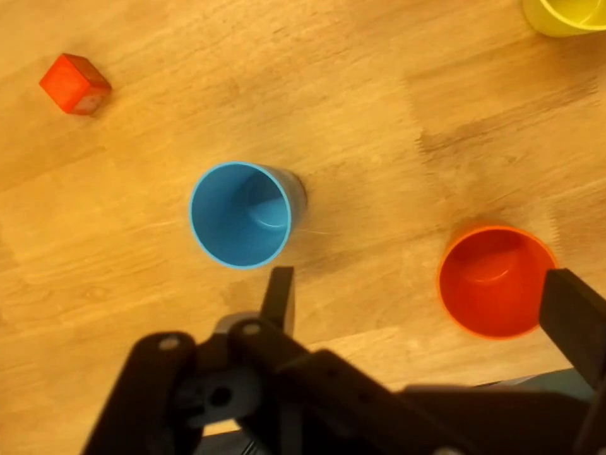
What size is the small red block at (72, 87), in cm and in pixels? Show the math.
True size ~ 4.7 cm
Opposite edges: (56, 104), (94, 66)
Size in pixels = sqrt((94 - 56)**2 + (104 - 66)**2) = 54 px
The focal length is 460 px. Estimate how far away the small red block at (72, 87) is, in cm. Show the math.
Depth = focal length * true size / size in pixels = 460 * 4.7 / 54 = 40.0 cm
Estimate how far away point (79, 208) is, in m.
0.449
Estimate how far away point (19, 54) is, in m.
0.427
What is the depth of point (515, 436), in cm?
8.3
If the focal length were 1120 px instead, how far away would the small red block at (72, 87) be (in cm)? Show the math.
Depth = focal length * true size / size in pixels = 1120 * 4.7 / 54 = 97.5 cm
